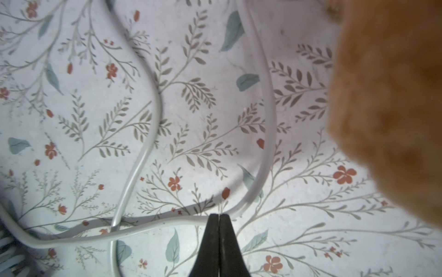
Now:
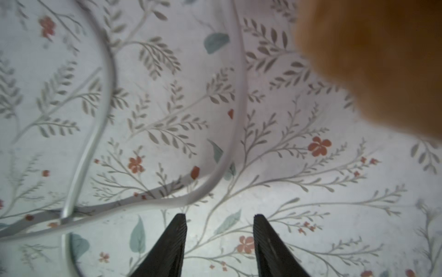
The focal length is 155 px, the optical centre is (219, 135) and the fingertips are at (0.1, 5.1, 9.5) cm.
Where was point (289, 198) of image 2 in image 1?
[315, 223]
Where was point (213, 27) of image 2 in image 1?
[245, 69]
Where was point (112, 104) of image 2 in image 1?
[158, 131]
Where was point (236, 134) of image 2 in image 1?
[266, 161]
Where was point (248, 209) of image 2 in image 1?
[274, 230]
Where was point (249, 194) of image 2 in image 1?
[275, 216]
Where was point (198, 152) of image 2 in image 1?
[229, 175]
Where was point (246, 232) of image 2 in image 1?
[272, 252]
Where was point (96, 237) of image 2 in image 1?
[138, 245]
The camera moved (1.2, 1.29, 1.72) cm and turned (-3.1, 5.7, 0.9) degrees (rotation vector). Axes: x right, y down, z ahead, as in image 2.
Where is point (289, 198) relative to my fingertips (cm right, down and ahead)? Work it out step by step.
Same point in image 1: (315, 223)
Lens distortion: small
With the camera's turn undone = (315, 223) rotated by (3.1, -5.7, -0.9) degrees = (294, 207)
Parallax in y = 207 - 198 = 9 px, too small to triangulate
Depth by eye ~ 11.8 cm
Right of the camera ~ 5.4 cm
Down from the camera ~ 4.5 cm
Offset = (right, down, depth) - fingertips = (5.4, 4.5, 11.8) - (0.1, 5.1, 9.5) = (5.3, -0.6, 2.3) cm
Between the fingers? no
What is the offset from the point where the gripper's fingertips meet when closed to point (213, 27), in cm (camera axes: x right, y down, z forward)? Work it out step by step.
Same point in image 1: (245, 69)
Lens distortion: small
With the camera's turn undone = (245, 69) rotated by (3.1, -5.7, -0.9) degrees = (229, 59)
Parallax in y = 59 - 27 = 32 px
Pixels from centre = 59 - 135 = -76 px
Depth = (focal length * move down - pixels from centre * move ahead) / parallax = (155 * 1.29 - (-76) * 1.72) / 32 = (199.95 - (-130.72)) / 32 = 330.67 / 32 = 10.3 cm
Right of the camera ~ -0.4 cm
Down from the camera ~ -6.7 cm
Offset = (right, down, depth) - fingertips = (-0.4, -6.7, 10.3) - (0.1, 5.1, 9.5) = (-0.5, -11.8, 0.8) cm
Between the fingers? no
